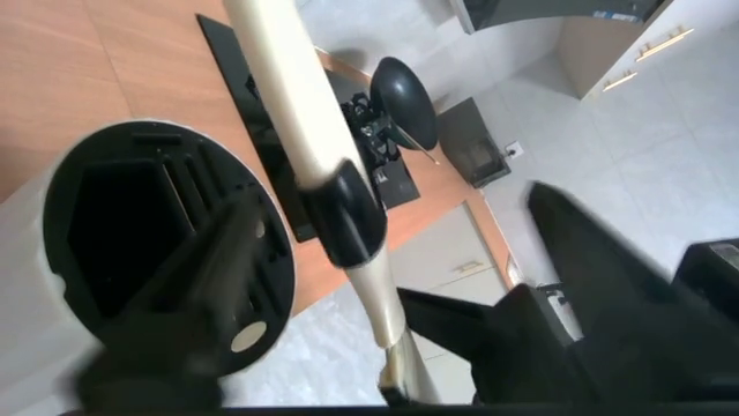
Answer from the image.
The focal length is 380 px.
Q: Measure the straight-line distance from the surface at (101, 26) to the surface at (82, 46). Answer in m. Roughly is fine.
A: Roughly 0.05 meters.
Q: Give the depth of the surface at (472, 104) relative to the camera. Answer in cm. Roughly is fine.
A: Roughly 179 centimeters.
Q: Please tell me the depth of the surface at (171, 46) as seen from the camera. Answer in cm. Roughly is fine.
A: Roughly 54 centimeters.
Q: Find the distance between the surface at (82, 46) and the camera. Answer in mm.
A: Roughly 414 millimeters.
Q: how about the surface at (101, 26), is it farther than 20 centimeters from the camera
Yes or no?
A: Yes.
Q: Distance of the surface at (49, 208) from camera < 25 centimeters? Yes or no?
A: Yes.
